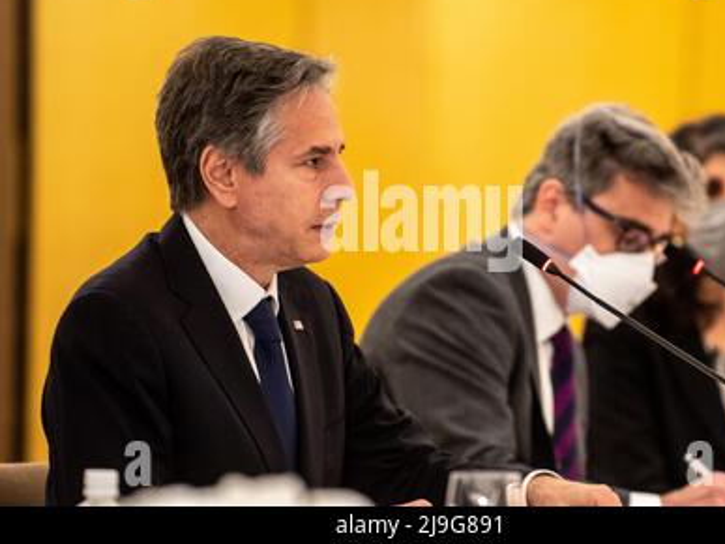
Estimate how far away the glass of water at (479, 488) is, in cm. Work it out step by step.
Opposite edges: (446, 488), (521, 488)
True size ≈ 8.5 cm
Size in the image = 521 − 446 = 75 px
Focal length ≈ 2920 px
Depth = focal length × true size / size in the image = 2920 × 8.5 / 75 = 330.9 cm
